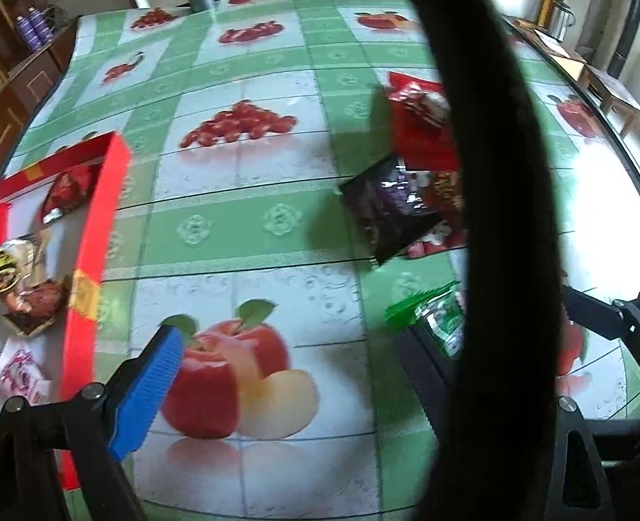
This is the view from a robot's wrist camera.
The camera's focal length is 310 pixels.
Query: How far is pixel (328, 491) located from pixel (104, 339)?
[A] 6 inches
[B] 3 inches
[C] 25 inches
[D] 12 inches
Result: A
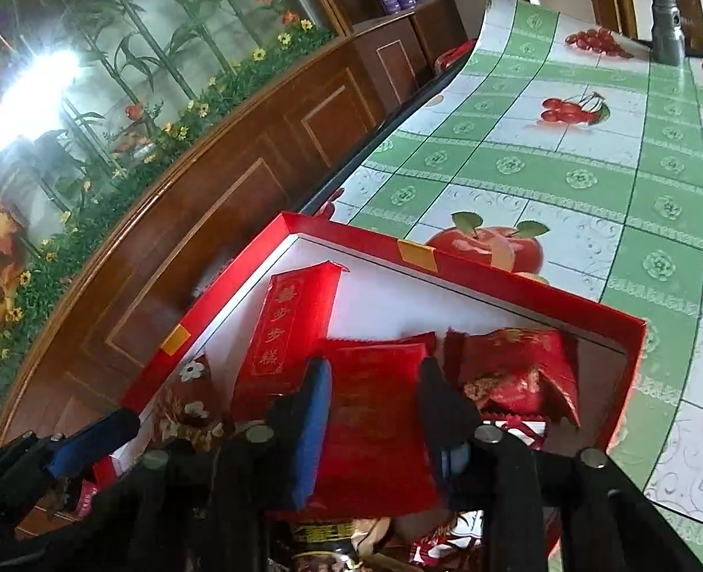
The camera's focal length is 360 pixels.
Query: How far is pixel (207, 333) located from pixel (451, 52)?
[A] 71 inches
[B] 50 inches
Result: B
